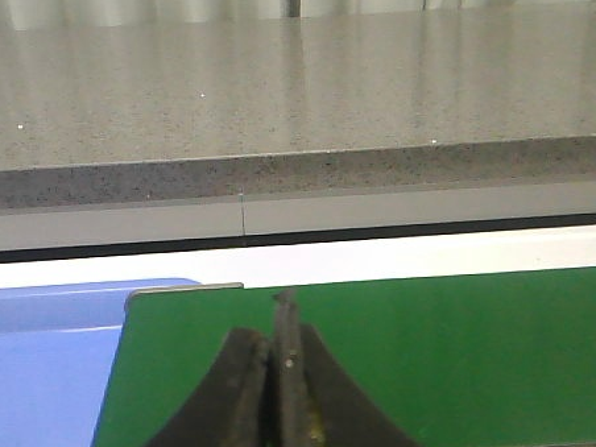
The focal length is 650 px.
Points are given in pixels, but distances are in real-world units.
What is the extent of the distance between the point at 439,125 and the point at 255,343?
1.828 feet

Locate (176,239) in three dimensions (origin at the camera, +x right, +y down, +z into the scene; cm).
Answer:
(-11.5, 1.5, 60.7)

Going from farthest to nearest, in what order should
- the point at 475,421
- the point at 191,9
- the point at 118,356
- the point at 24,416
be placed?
1. the point at 191,9
2. the point at 24,416
3. the point at 118,356
4. the point at 475,421

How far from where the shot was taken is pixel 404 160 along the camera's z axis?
0.59 m

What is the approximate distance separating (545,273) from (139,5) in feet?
2.81

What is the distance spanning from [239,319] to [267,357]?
0.31m

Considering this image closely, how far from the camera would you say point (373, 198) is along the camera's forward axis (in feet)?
2.00

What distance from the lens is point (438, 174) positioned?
0.60 meters

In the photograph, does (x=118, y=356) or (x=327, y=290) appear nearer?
(x=118, y=356)

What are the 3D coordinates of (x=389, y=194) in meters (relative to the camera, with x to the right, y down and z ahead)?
(0.085, -0.027, 0.608)

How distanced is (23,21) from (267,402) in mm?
1103

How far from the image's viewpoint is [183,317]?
40.4 cm

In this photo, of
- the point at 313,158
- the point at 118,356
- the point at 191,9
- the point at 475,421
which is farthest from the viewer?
the point at 191,9

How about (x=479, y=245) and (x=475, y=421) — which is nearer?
(x=475, y=421)

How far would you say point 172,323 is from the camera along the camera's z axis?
1.310ft

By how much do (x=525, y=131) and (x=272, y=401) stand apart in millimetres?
564

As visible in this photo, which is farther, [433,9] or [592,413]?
[433,9]

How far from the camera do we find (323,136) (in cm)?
61.2

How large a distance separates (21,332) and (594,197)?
1.718ft

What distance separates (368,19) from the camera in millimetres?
1076

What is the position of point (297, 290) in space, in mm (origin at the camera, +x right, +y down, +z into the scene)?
(-1, 45, 431)

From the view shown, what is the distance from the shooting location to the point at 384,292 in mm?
425

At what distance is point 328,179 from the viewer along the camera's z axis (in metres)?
0.59
